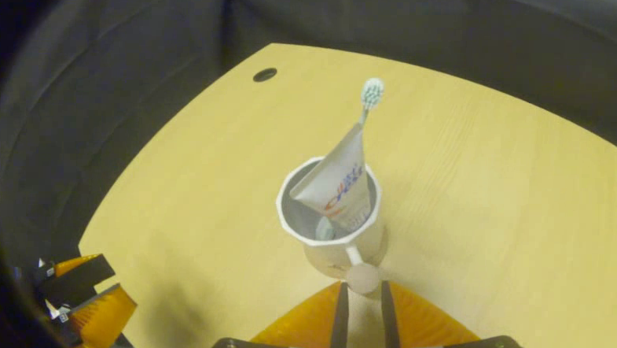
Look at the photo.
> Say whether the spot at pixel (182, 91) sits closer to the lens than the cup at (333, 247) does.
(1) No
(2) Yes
1
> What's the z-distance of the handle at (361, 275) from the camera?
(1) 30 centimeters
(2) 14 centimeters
2
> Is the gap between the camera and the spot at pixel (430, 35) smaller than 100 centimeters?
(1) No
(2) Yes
2
